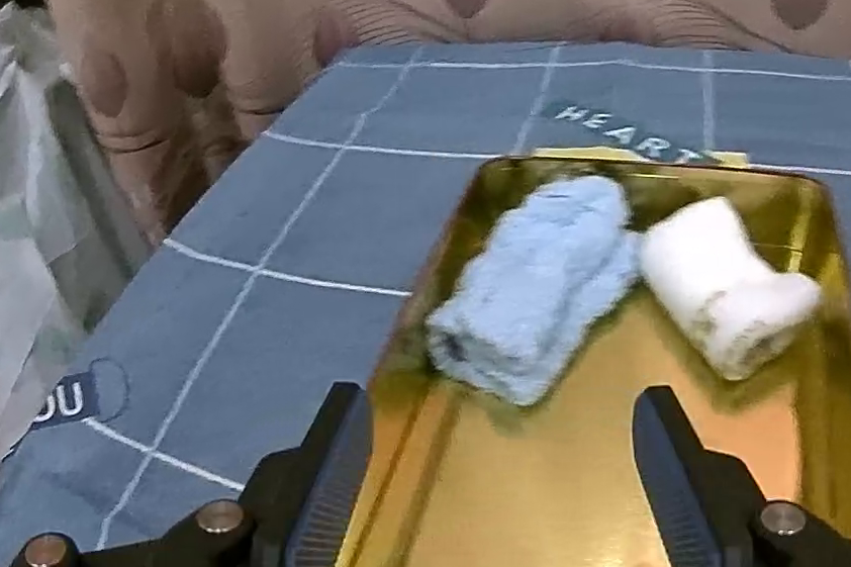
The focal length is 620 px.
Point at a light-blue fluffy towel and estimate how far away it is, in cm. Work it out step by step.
Pixel: (559, 259)
Opposite edges: (462, 380), (618, 185)
Span in the image = √((618 - 462)² + (380 - 185)²) = 250 px
Actual span ≈ 11.6 cm
Depth = focal length × actual span / span in the image = 620 × 11.6 / 250 = 28.8 cm
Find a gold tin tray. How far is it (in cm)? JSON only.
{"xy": [502, 551], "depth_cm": 20.9}
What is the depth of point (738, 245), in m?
0.265
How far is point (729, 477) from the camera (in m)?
0.083
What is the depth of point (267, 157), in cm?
42.1
